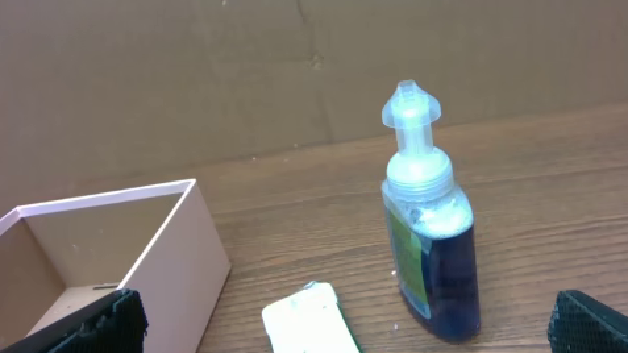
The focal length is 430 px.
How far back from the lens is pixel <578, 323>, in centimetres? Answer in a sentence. Pixel <578, 323> lies at roughly 8.2 centimetres from the camera.
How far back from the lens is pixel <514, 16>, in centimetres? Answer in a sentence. Pixel <514, 16> lies at roughly 50.9 centimetres from the camera.
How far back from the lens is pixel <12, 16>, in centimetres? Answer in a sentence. Pixel <12, 16> lies at roughly 61.2 centimetres from the camera.
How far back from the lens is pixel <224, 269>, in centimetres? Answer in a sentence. Pixel <224, 269> lies at roughly 41.3 centimetres from the camera.
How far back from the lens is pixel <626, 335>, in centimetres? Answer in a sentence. Pixel <626, 335> lies at roughly 6.8 centimetres from the camera.
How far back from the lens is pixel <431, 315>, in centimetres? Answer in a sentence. Pixel <431, 315> lies at roughly 29.1 centimetres from the camera.
